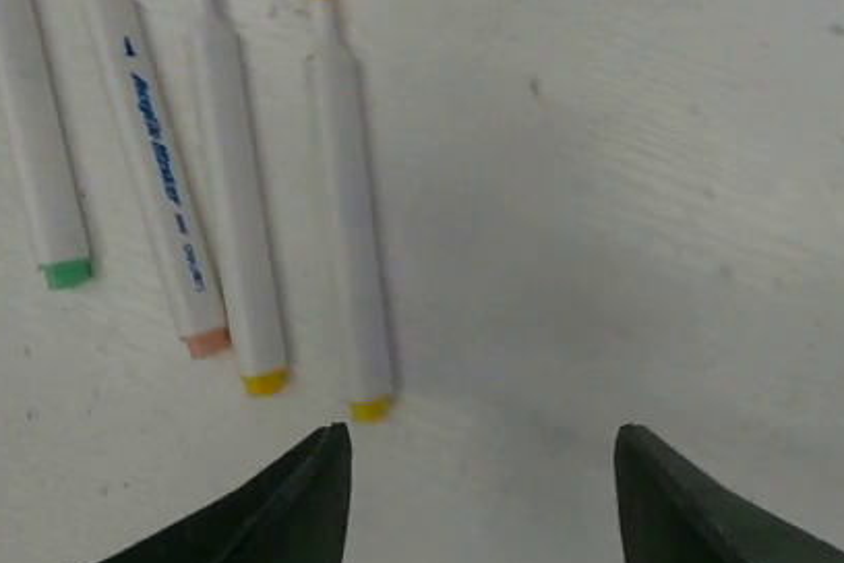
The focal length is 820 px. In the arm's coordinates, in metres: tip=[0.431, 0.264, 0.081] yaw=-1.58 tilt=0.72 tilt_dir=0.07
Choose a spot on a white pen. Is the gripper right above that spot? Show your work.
White pen: pixel (174, 236)
Spot straight below the gripper: (500, 339)
Offset right in the picture ~ -0.081 m
Offset up in the picture ~ 0.027 m
Picture right, in the arm's axes = (cos(yaw), sin(yaw)) = (cos(-1.58), sin(-1.58)) = (-0.009, -1.000)
Picture up, in the arm's axes = (-sin(yaw), cos(yaw)) = (1.000, -0.009)
Move = offset right * picture right + offset up * picture up = -0.081 * (-0.009, -1.000) + 0.027 * (1.000, -0.009) = (0.028, 0.081) m
New position = tip + move = (0.431, 0.264) + (0.028, 0.081) = (0.459, 0.345) m
Distance to move = sqrt(0.028**2 + 0.081**2) = 0.086 m
Lined up (within 0.02 m)? 0.086 >= 0.02, so no
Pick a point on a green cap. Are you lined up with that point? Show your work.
Green cap: pixel (65, 274)
Spot straight below the gripper: (500, 339)
Offset right in the picture ~ -0.110 m
Offset up in the picture ~ 0.017 m
Picture right, in the arm's axes = (cos(yaw), sin(yaw)) = (cos(-1.58), sin(-1.58)) = (-0.009, -1.000)
Picture up, in the arm's axes = (-sin(yaw), cos(yaw)) = (1.000, -0.009)
Move = offset right * picture right + offset up * picture up = -0.110 * (-0.009, -1.000) + 0.017 * (1.000, -0.009) = (0.018, 0.110) m
New position = tip + move = (0.431, 0.264) + (0.018, 0.110) = (0.449, 0.374) m
Distance to move = sqrt(0.018**2 + 0.110**2) = 0.111 m
Lined up (within 0.02 m)? 0.111 >= 0.02, so no
